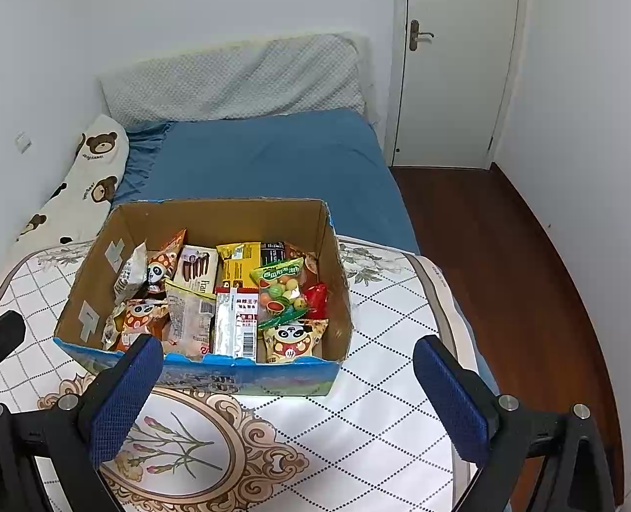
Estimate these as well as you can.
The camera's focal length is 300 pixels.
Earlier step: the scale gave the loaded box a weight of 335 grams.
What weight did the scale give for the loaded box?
335 grams
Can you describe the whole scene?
This is a small bedroom with white walls, a dark wooden floor and a bed with blue bedding. In front of the bed, a patterned cloth covers a surface holding an open cardboard box full of colourful snack packets. Black gripper fingers with blue pads reach in from the bottom corners.
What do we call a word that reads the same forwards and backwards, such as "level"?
It is called a palindrome.
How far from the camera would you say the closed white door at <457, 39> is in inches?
50.7
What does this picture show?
An open cardboard box of packaged snacks sits on a cloth-covered table between two gripper fingers, with a bed behind it.
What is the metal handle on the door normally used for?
It is used to open and close the door.
